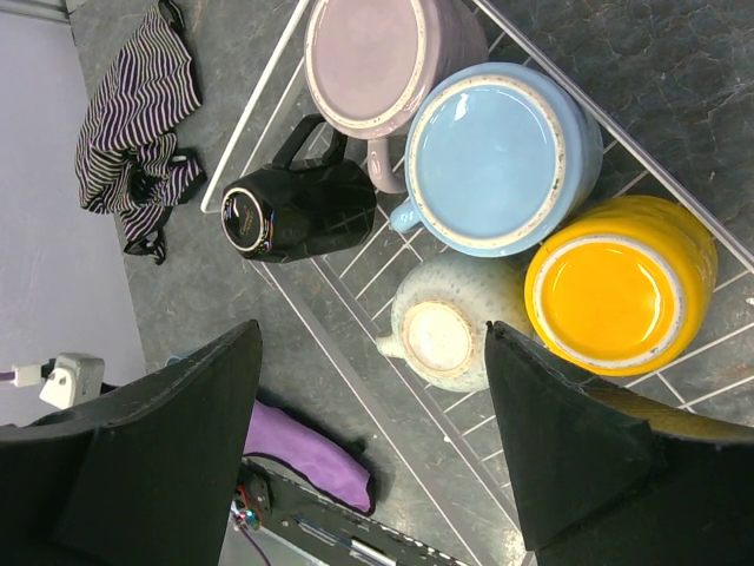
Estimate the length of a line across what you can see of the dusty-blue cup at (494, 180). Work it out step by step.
Actual span ~ 9.9 cm
Edges: (471, 253), (531, 70)
Span in the image = sqrt((531 - 471)**2 + (253 - 70)**2) = 193 px
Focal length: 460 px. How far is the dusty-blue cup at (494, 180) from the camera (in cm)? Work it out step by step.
Distance = focal length * actual span / span in the image = 460 * 9.9 / 193 = 23.6 cm
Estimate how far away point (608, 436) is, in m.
0.072
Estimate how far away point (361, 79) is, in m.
0.278
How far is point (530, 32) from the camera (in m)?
0.336
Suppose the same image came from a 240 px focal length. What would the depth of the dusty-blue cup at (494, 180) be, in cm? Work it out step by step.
Distance = focal length * actual span / span in the image = 240 * 9.9 / 193 = 12.3 cm
